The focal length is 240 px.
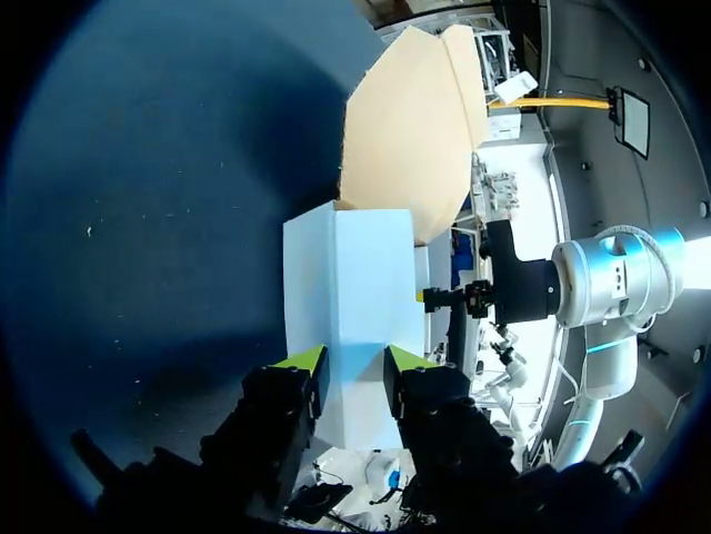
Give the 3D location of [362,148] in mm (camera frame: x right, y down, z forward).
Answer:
(3, -58, 111)

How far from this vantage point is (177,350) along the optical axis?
0.254 ft

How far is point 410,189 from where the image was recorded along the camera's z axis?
175 millimetres

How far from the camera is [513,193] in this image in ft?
12.553

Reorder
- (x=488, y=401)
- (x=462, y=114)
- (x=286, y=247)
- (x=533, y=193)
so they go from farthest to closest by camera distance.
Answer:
(x=533, y=193), (x=488, y=401), (x=462, y=114), (x=286, y=247)

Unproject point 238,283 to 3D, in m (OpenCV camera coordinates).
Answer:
(-0.062, 0.012, 0.111)

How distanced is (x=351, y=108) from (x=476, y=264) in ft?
14.684

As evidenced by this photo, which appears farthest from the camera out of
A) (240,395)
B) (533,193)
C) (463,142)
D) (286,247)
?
(533,193)

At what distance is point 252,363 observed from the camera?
113 mm

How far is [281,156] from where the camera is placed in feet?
0.456

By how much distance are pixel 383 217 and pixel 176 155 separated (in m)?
0.111

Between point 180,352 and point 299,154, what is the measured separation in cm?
14.5

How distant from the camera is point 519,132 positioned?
3130 mm

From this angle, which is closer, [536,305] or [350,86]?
[536,305]

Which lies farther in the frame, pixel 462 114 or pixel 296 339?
pixel 462 114

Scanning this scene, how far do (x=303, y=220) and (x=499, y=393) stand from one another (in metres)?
1.503

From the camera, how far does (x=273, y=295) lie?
132 mm

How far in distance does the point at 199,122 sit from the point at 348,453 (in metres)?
2.092

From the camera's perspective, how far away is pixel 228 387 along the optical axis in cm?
9.7

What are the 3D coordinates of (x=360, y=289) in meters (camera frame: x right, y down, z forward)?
(0.002, 0.014, 0.113)

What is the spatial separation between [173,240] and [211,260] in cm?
2.2

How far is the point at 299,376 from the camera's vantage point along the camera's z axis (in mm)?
77

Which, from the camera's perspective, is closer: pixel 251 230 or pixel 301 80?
pixel 251 230
